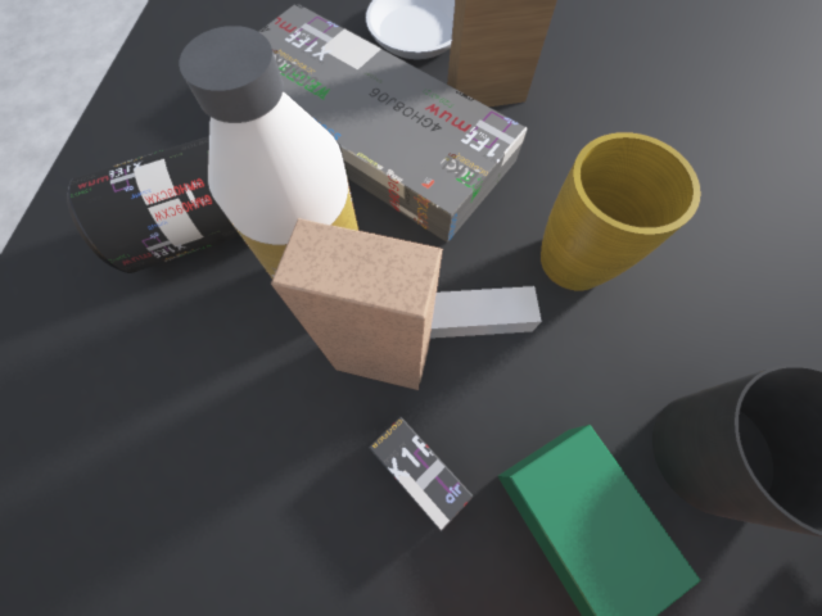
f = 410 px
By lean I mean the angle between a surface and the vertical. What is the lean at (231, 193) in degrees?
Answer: 26
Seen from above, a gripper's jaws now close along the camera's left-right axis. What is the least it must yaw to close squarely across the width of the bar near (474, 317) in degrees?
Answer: 86
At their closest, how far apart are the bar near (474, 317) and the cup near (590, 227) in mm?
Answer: 20
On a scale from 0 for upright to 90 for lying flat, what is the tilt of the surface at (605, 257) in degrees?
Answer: 2
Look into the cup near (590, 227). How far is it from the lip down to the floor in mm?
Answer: 82
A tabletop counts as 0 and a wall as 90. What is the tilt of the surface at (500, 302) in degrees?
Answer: 0
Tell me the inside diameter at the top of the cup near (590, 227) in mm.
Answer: 59
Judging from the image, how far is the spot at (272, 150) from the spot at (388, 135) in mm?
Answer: 162
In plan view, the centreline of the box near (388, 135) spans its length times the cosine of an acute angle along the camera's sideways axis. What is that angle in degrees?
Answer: 37
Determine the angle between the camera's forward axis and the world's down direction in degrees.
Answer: 22
